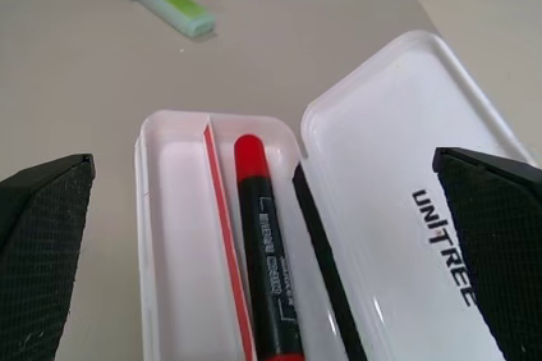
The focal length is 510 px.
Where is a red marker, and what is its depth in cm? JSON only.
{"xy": [276, 330], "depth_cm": 19.5}
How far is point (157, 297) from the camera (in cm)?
22.0
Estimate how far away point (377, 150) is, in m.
0.240
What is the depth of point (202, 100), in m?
0.318
